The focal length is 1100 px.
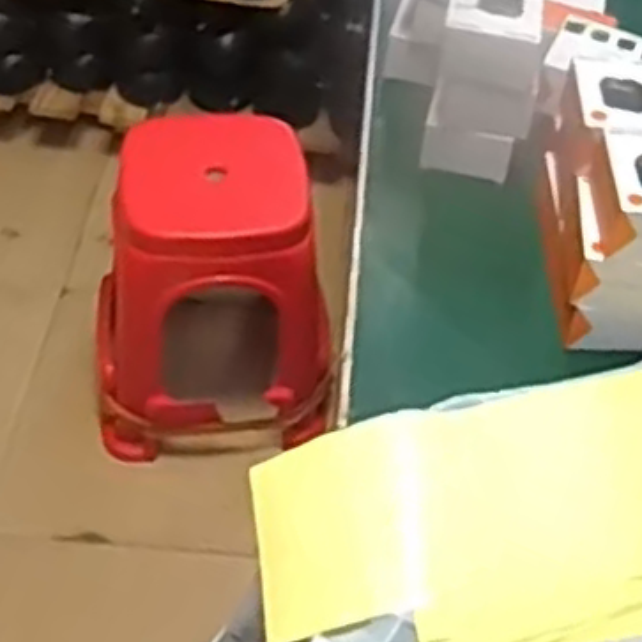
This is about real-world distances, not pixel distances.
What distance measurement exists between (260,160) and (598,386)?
29.04 inches

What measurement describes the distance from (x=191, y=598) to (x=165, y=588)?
4.5 cm

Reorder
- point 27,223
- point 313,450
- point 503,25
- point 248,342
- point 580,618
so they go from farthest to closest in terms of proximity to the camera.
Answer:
point 27,223
point 248,342
point 503,25
point 313,450
point 580,618

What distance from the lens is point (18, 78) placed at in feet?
6.622

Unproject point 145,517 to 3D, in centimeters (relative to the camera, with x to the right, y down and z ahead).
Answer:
(-24.9, 27.9, 164.1)

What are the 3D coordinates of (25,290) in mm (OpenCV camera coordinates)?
(-504, -54, 1938)

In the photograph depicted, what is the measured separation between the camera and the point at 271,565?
883mm

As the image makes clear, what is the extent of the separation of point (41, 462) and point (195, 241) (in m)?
0.440

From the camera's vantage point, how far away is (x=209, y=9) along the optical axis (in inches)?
75.51

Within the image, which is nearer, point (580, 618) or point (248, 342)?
point (580, 618)

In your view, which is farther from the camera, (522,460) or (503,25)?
(503,25)

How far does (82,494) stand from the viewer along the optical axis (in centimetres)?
168.1

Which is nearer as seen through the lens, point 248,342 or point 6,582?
point 6,582

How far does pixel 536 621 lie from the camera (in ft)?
2.810

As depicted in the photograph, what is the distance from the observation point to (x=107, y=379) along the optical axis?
1.691 m

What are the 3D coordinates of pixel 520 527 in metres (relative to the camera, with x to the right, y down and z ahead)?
(0.164, 0.168, 0.909)

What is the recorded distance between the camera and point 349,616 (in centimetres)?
86.3

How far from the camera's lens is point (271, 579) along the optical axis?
0.875 meters

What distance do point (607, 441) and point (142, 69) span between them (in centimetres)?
132.5

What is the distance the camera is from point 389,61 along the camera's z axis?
127.3cm

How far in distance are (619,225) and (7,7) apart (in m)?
1.388

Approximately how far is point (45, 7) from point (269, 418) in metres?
0.857

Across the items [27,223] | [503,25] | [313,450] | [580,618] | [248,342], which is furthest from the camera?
[27,223]
